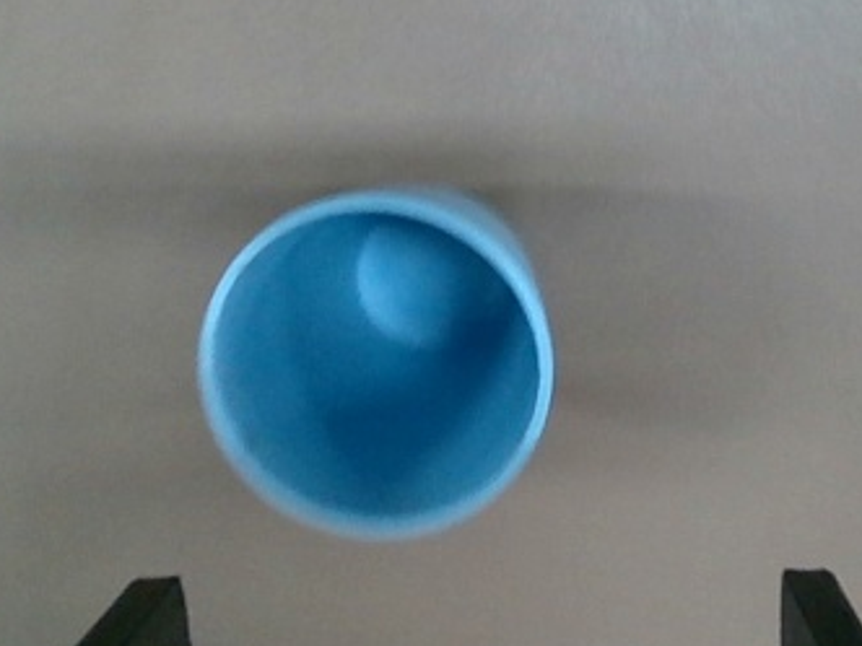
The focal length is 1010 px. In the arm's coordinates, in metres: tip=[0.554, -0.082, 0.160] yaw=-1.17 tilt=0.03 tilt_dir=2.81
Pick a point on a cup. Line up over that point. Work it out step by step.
Cup: at (375, 338)
Where the gripper would land: (507, 448)
Offset right in the image ~ -0.048 m
Offset up in the image ~ 0.002 m
Image right, in the arm's axes = (cos(yaw), sin(yaw)) = (cos(-1.17), sin(-1.17)) = (0.390, -0.921)
Image up, in the arm's axes = (-sin(yaw), cos(yaw)) = (0.921, 0.390)
Move = offset right * image right + offset up * image up = -0.048 * (0.390, -0.921) + 0.002 * (0.921, 0.390) = (-0.017, 0.045) m
Target = tip + move = (0.554, -0.082) + (-0.017, 0.045) = (0.537, -0.037) m
Distance to move = sqrt((-0.017)**2 + 0.045**2) = 0.048 m
Already lined up (within 0.02 m)? 0.048 >= 0.02, so no
